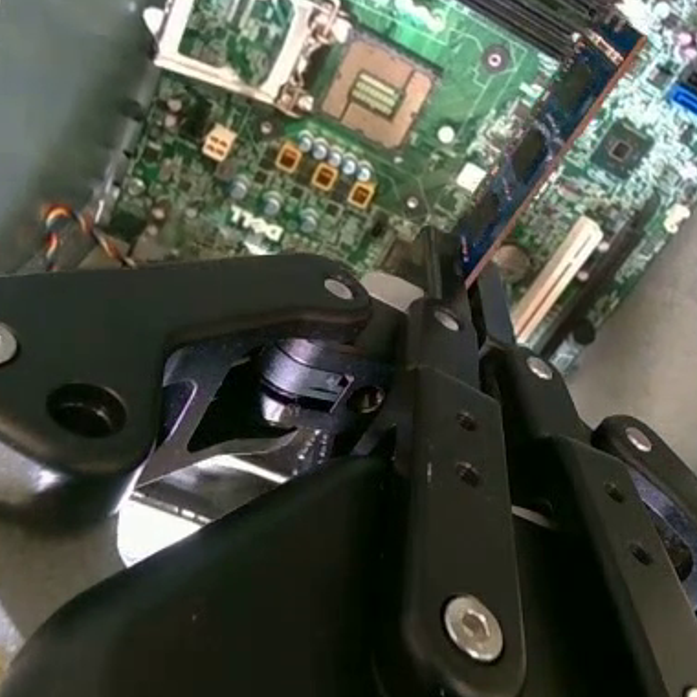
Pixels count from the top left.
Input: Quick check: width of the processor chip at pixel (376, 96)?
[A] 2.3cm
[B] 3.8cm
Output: B
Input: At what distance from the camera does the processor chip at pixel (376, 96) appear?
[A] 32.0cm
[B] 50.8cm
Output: A
